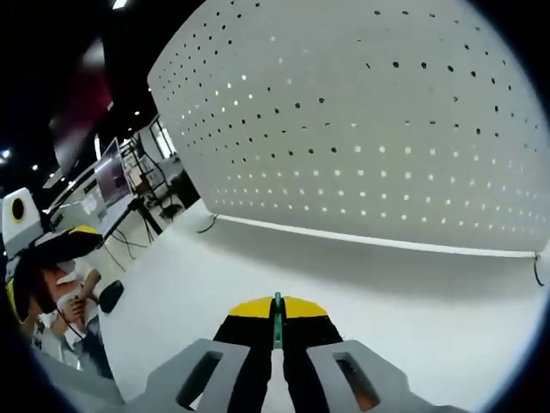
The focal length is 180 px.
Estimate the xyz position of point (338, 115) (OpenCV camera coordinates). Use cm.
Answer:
(5.6, -9.0, 14.4)

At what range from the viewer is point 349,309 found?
0.524 ft

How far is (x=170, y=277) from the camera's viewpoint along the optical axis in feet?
0.944

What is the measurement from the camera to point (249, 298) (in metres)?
0.211

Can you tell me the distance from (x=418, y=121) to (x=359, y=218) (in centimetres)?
13.3

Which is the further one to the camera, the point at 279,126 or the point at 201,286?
the point at 201,286

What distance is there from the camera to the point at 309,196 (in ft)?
0.747

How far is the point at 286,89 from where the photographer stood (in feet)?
0.494

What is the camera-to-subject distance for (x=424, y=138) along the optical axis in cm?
11.0

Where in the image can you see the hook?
[277,317]

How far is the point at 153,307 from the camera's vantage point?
23.3 cm

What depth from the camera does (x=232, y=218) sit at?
38.3 centimetres

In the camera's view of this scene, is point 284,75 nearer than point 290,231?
Yes

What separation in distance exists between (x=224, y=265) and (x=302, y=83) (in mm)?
271

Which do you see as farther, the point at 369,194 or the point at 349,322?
the point at 369,194

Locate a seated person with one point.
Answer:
(51,288)

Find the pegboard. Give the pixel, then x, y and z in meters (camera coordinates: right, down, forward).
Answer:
(370, 129), at (0.084, -0.075, 0.136)

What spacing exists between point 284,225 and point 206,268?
15.3 centimetres

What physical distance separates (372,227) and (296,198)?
0.352ft

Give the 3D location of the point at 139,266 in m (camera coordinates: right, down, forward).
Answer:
(-0.355, 0.137, 0.353)
